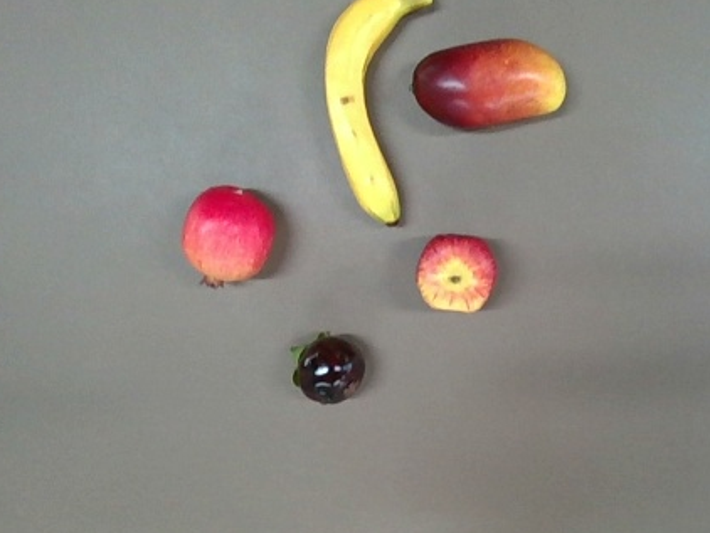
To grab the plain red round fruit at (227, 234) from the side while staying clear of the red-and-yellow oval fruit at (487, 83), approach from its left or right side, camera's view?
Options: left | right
left
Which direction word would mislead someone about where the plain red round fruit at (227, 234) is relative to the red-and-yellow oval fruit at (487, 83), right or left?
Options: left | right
right
